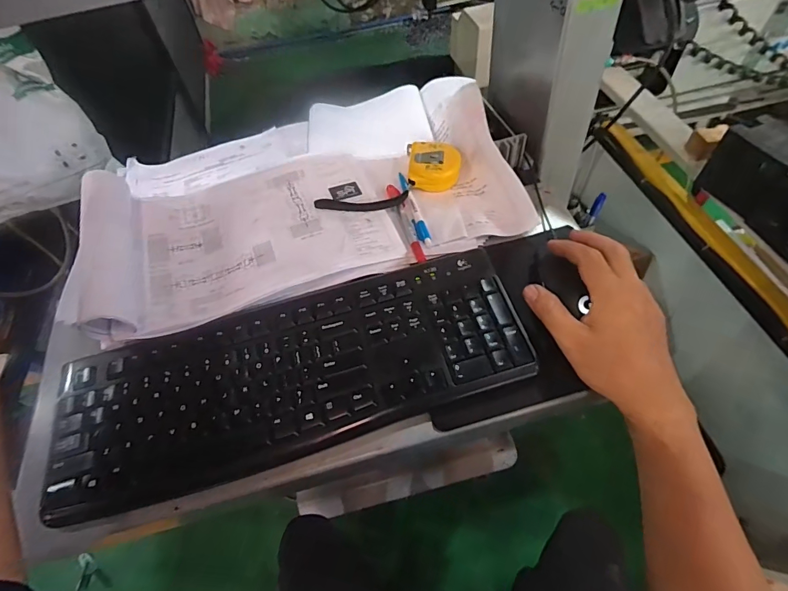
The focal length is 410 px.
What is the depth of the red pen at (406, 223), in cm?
47.3
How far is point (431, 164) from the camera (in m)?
0.497
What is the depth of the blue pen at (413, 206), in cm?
48.7
